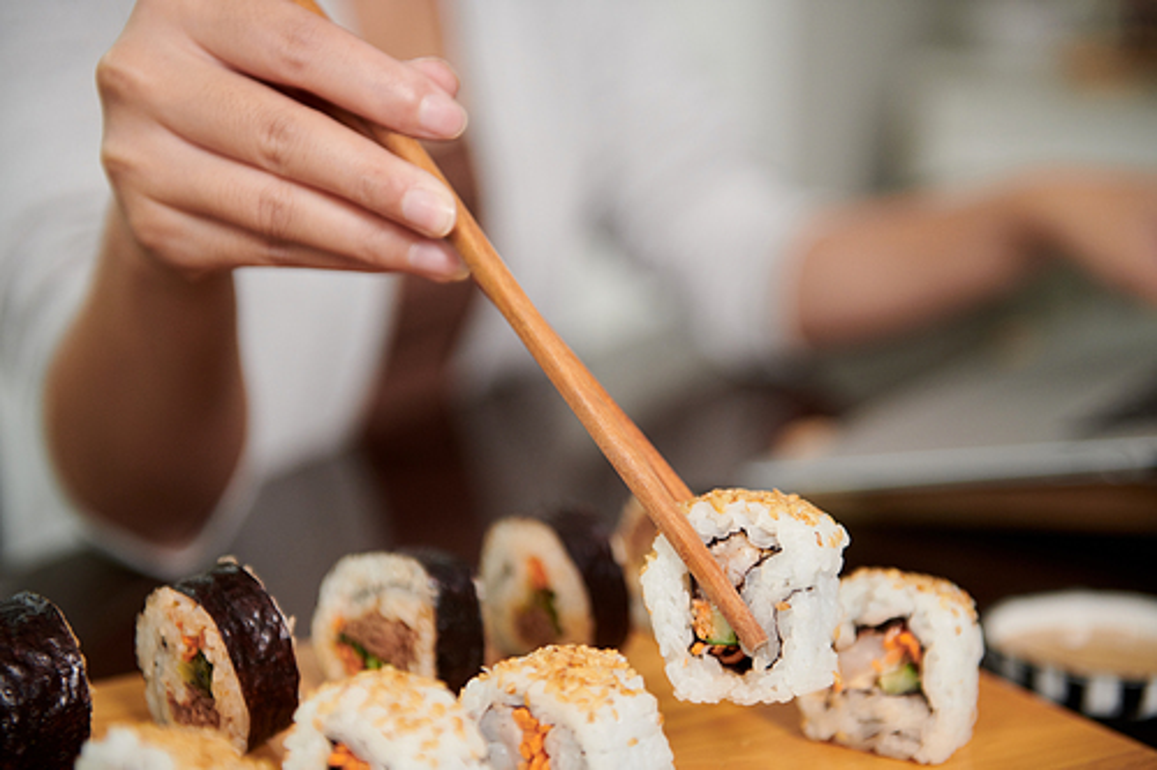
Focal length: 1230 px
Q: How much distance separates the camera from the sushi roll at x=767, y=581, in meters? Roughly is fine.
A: 0.25 m
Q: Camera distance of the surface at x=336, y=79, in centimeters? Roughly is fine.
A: 22 cm
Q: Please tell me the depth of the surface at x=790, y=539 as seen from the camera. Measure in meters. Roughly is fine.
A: 0.24 m
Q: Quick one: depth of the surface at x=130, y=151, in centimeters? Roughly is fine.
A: 23 cm
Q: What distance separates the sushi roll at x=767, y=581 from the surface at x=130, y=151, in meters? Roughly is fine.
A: 0.15 m
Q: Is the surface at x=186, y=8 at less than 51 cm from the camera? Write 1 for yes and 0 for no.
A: 1
